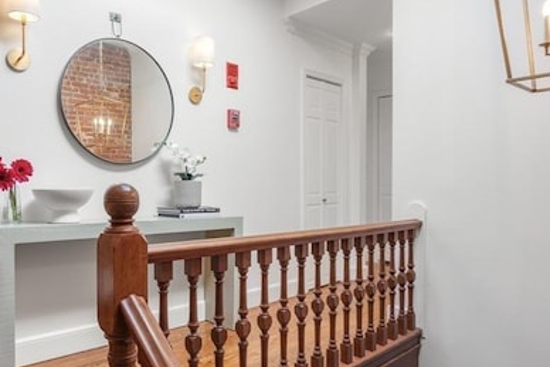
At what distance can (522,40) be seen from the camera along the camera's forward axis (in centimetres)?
266

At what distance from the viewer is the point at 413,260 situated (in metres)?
2.99

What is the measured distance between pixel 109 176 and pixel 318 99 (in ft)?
7.86

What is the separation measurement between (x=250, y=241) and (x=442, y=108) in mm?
1884

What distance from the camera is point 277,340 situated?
2.74 meters

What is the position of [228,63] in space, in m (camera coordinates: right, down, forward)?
(-0.38, -0.96, 3.36)

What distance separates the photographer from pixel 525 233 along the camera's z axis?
265 centimetres

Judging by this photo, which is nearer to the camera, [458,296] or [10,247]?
[10,247]

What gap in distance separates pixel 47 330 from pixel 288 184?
2.32m

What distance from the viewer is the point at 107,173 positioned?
2.55 metres

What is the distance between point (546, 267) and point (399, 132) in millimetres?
1172

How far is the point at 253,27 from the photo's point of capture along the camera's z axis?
3584 mm

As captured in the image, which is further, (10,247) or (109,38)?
(109,38)

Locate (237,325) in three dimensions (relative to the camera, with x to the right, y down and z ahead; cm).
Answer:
(-15, 53, 159)

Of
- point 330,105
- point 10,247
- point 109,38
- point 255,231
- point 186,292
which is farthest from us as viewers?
point 330,105

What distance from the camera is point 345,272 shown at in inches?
88.8

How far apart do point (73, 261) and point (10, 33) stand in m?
1.32

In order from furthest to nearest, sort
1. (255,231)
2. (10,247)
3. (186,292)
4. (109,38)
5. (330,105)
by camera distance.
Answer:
(330,105) → (255,231) → (186,292) → (109,38) → (10,247)

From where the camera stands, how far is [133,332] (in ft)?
3.51

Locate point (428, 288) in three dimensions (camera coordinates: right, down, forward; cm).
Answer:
(99, 69, 296)

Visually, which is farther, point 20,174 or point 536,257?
point 536,257

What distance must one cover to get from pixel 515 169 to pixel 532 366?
1.11 meters

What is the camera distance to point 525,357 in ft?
8.63
